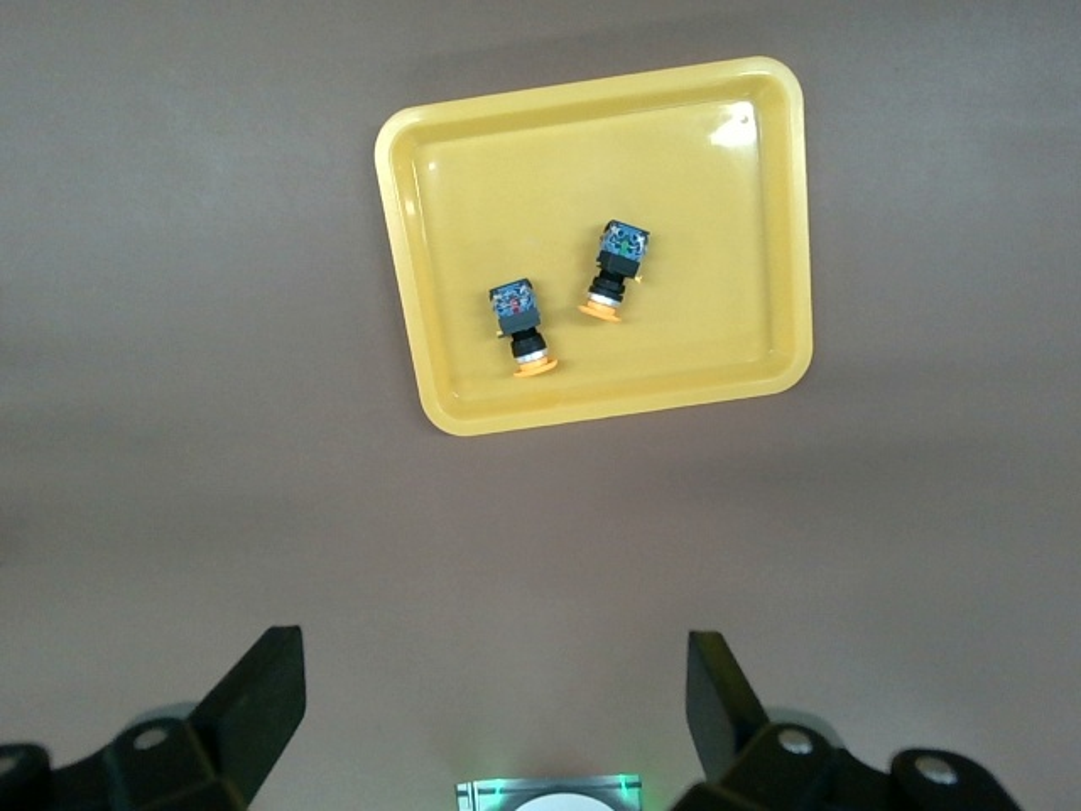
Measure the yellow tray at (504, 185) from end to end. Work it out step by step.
Real size: about 33.2 cm
Edges: (397, 277), (807, 219)
Size in the image = sqrt((807 - 397)^2 + (277 - 219)^2) = 414 px
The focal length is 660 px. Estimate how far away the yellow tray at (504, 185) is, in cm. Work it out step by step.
Depth = focal length * real size / size in the image = 660 * 33.2 / 414 = 52.9 cm
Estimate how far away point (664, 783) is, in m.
0.68
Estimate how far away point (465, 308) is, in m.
0.56
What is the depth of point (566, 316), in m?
0.56
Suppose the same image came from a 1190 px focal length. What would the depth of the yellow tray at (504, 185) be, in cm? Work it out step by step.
Depth = focal length * real size / size in the image = 1190 * 33.2 / 414 = 95.4 cm
